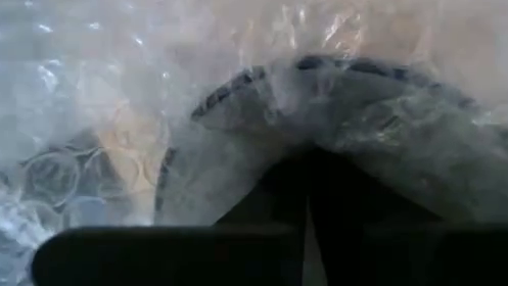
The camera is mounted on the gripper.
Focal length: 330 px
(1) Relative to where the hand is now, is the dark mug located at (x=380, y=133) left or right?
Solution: Right.
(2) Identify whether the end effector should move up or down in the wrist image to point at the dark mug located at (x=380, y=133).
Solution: Up.
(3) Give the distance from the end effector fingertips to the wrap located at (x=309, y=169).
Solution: 0.021 m.
